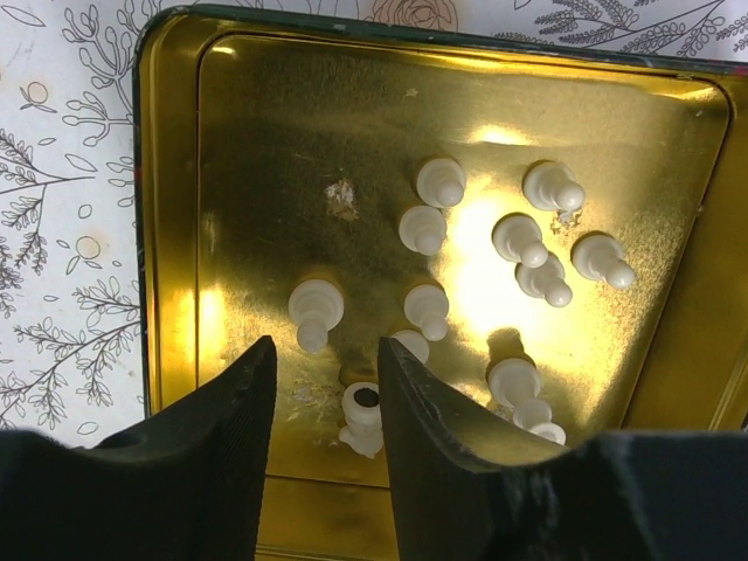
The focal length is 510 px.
Input: Does a 0.03 metres opening suffice to grasp the small cream pawn seen at (x=317, y=298) across its width? Answer yes or no.
Output: Yes
